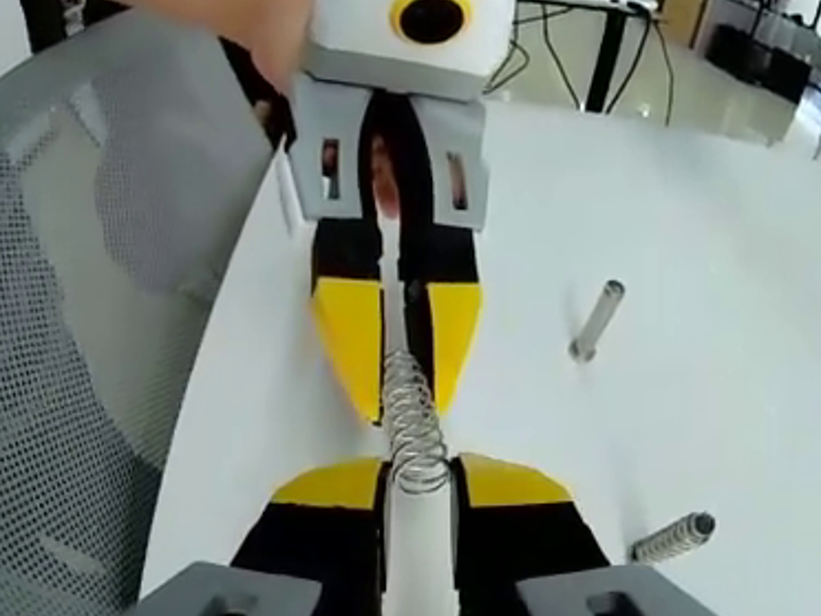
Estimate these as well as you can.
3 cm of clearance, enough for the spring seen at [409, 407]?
yes
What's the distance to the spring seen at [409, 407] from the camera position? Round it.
14 cm
